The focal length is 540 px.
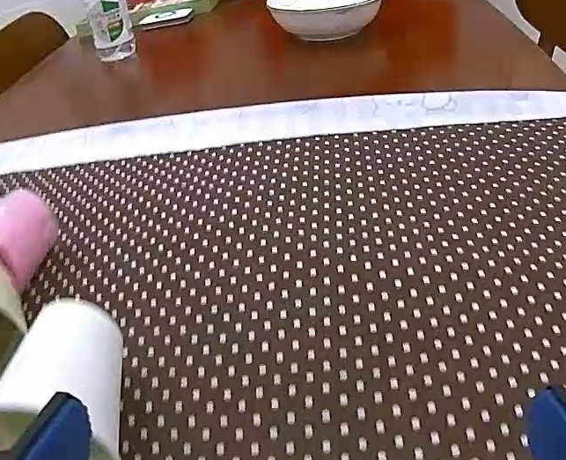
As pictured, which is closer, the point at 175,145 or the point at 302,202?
the point at 302,202

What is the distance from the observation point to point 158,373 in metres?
0.30

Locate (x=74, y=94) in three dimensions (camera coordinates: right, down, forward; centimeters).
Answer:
(-30.2, -19.5, 72.8)

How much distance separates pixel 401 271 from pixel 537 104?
0.938 ft

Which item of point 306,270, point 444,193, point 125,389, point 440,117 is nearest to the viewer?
point 125,389

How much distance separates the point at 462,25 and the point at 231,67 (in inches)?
13.75

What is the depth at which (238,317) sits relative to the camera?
32.9 cm

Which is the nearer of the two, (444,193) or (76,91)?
(444,193)

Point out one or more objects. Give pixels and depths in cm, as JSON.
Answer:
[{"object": "spray bottle", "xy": [109, 5], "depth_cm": 79.5}, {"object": "white cup", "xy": [75, 350], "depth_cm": 24.9}, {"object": "white bowl", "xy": [325, 10], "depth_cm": 69.6}, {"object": "cloth", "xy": [351, 270], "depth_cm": 34.6}, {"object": "wooden table", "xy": [307, 67], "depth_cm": 65.9}]

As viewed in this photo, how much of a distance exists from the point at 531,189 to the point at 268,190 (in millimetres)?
209

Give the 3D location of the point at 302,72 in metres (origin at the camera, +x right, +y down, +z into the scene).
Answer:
(0.023, -0.192, 0.643)

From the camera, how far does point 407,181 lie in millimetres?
421

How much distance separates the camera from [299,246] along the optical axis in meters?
0.37

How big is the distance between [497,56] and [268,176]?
36.8 centimetres

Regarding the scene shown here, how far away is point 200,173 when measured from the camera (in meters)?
0.48

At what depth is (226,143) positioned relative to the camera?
0.52m

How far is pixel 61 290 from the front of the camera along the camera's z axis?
377mm

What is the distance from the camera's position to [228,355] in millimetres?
306
